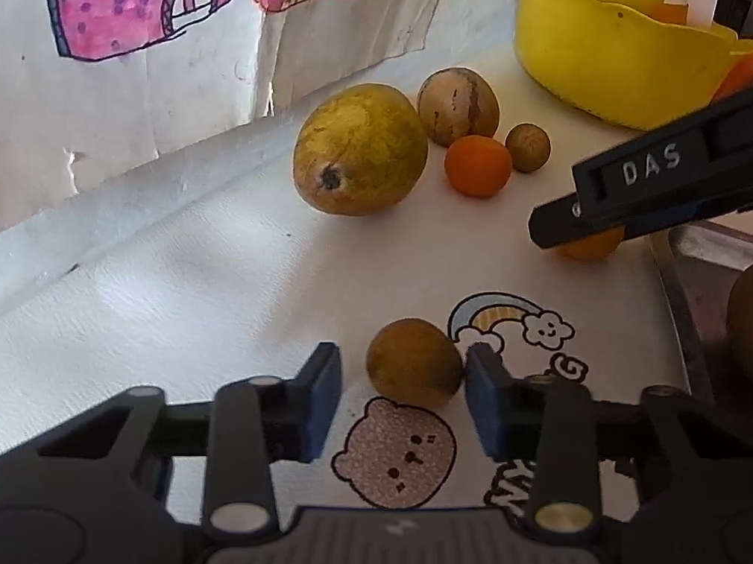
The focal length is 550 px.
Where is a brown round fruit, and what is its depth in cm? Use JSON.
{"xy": [415, 364], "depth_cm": 15.8}
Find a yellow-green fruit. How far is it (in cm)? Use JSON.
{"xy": [361, 153], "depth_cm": 21.2}
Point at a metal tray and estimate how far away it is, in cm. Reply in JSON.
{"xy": [701, 257], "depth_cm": 27.7}
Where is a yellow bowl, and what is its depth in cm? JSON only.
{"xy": [618, 65], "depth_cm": 35.1}
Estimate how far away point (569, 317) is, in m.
0.220
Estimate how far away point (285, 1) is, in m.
0.208
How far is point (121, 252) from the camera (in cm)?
19.2
